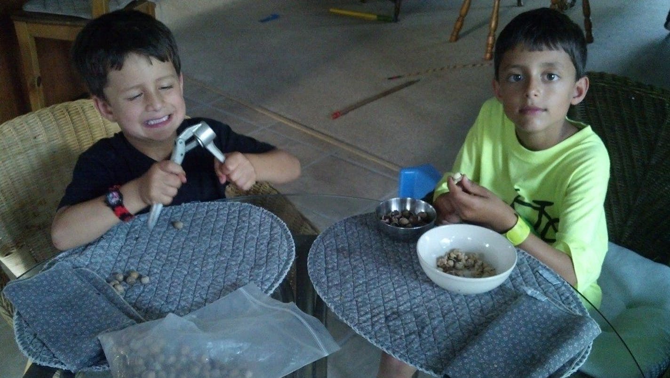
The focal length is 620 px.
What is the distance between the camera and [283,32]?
4.17 metres

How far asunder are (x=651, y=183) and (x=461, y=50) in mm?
2680

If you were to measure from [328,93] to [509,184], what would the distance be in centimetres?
213

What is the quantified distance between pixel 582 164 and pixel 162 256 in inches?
30.9

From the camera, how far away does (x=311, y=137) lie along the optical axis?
2906mm

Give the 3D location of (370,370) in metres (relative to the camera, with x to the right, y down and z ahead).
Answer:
(0.06, 0.28, 0.96)

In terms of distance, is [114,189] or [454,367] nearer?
[454,367]

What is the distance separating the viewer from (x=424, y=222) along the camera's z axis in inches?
42.9

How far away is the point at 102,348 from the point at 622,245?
1151mm

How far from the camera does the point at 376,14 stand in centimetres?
443

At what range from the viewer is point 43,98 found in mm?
2758

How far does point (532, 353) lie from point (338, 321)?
28 centimetres

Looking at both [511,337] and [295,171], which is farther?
[295,171]

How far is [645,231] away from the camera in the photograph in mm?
1373

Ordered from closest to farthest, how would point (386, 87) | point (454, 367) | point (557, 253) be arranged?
point (454, 367) → point (557, 253) → point (386, 87)

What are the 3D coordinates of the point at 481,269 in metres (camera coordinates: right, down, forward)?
(0.24, 0.13, 0.99)

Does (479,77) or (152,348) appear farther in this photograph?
(479,77)

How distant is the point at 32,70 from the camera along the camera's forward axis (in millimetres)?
2596

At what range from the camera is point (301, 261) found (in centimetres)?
104

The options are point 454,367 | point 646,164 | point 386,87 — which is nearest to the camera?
point 454,367

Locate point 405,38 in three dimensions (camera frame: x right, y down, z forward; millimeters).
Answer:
(470, -1000, 4090)

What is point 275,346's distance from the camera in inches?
32.9

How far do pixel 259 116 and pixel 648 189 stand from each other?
2064 mm
